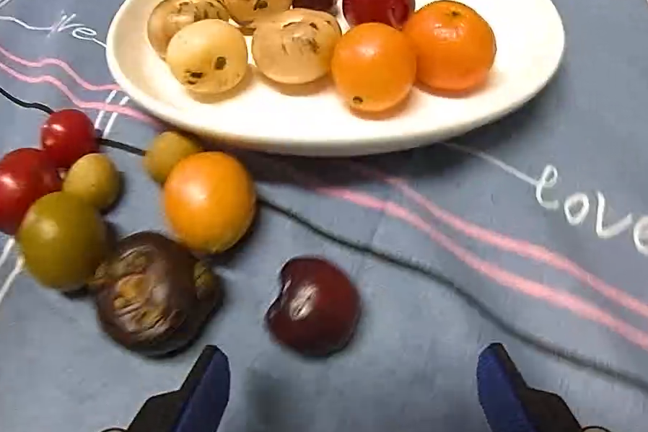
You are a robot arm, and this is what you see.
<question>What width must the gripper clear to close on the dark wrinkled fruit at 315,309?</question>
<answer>Close to 27 mm.</answer>
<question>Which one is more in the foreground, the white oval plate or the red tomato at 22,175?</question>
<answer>The red tomato, it seems.</answer>
